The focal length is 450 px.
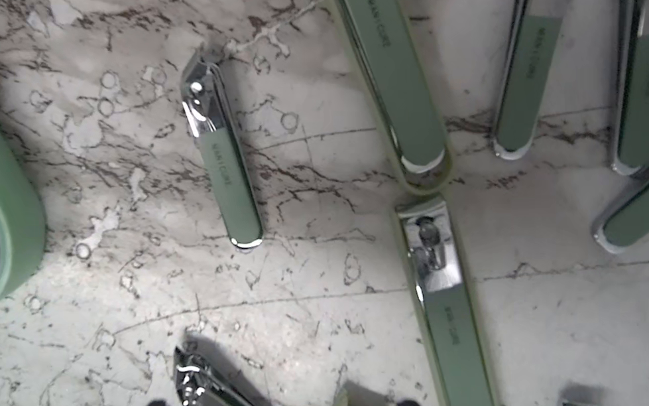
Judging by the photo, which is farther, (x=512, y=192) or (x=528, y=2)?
(x=512, y=192)

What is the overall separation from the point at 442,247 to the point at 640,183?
6.7cm

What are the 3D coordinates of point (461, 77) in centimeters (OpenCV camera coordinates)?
(4.2, -3.7, 14.1)

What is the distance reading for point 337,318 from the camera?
15.6 cm

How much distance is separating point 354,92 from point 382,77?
1.3 cm

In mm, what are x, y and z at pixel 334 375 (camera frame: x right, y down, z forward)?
(3, 56, 160)

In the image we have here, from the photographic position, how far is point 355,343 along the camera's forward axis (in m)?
0.16

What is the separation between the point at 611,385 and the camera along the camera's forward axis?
0.533 feet

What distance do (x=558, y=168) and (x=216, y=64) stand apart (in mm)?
112

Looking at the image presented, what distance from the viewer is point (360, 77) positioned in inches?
5.47

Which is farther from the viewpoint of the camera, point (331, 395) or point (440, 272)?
point (331, 395)

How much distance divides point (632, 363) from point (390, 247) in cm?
8.9

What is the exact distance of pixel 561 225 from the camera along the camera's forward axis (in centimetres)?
15.1

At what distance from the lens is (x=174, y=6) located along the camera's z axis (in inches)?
5.25

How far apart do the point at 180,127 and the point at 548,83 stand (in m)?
0.12

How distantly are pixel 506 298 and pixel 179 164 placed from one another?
116 millimetres

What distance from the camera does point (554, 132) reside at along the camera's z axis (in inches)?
5.69

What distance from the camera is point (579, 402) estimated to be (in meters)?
0.16

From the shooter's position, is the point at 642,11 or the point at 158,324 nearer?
the point at 642,11

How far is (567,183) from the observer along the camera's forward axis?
14.8cm

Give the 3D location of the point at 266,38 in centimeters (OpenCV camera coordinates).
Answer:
(-1.9, -4.8, 13.6)
